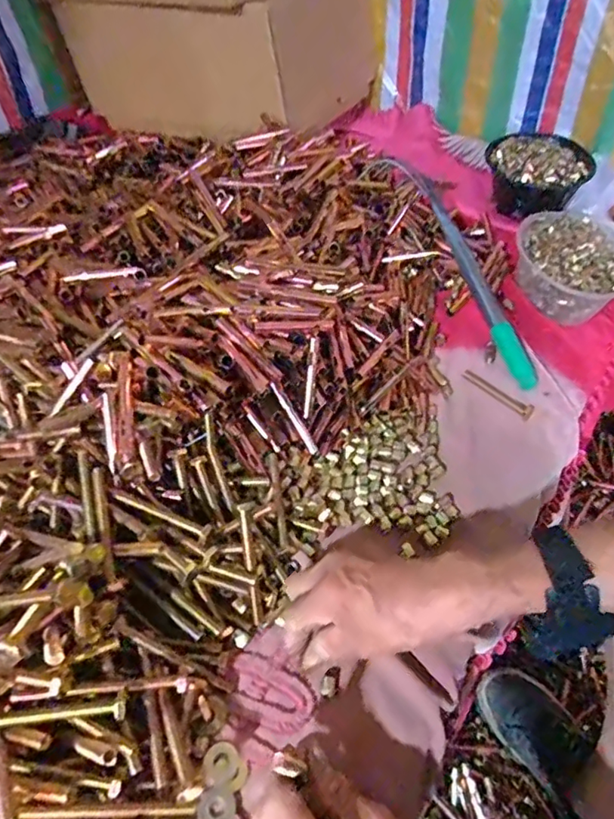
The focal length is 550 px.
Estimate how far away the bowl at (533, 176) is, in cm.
86.1
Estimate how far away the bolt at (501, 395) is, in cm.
64.6
